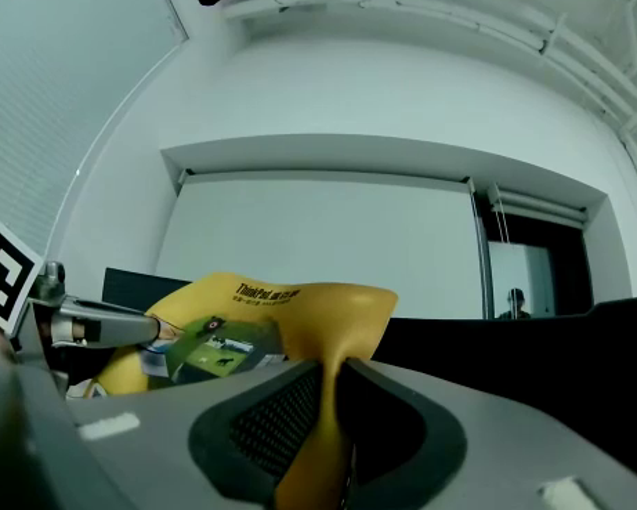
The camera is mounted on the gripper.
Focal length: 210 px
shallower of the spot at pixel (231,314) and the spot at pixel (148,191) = The spot at pixel (231,314)
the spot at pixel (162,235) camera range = 84.5 centimetres
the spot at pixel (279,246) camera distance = 71.7 centimetres
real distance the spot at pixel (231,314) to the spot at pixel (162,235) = 91.2 centimetres
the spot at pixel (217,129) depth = 73.8 centimetres
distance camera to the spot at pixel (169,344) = 17.4 centimetres
